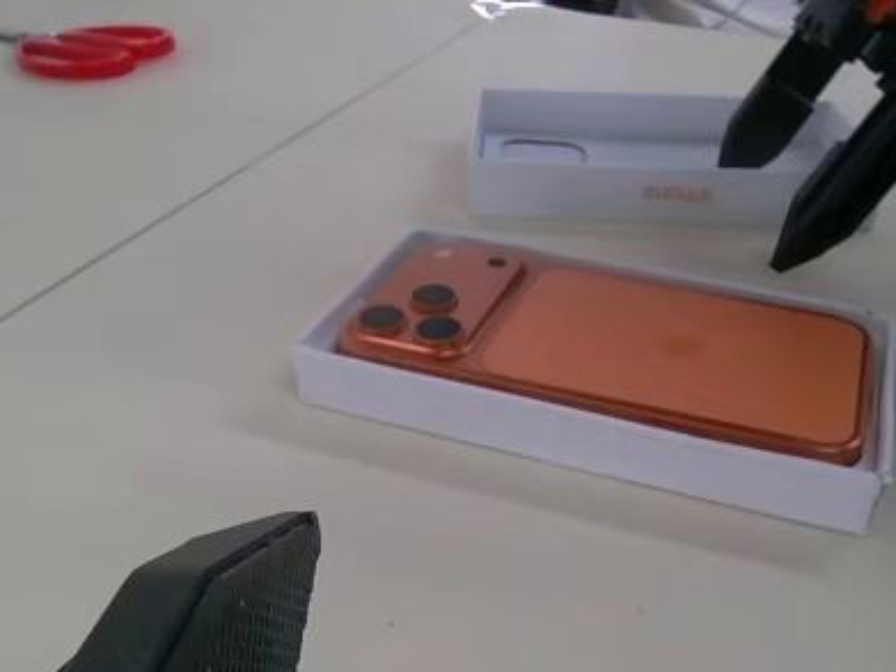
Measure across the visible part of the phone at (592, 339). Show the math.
Actual size ≈ 15.9 cm
Edge pixels: (371, 293), (871, 397)
Apparent size = sqrt((871 - 371)^2 + (397 - 293)^2) = 511 px
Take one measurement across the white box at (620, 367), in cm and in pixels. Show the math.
Actual size ≈ 17.6 cm
Edge pixels: (338, 302), (891, 430)
Apparent size = sqrt((891 - 338)^2 + (430 - 302)^2) = 568 px
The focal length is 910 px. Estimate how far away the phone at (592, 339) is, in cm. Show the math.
Distance = focal length * actual size / apparent size = 910 * 15.9 / 511 = 28.3 cm
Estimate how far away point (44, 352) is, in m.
0.303
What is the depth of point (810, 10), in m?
0.322
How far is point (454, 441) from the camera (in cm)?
27.6
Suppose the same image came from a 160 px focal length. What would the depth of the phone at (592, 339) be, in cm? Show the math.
Distance = focal length * actual size / apparent size = 160 * 15.9 / 511 = 5.0 cm
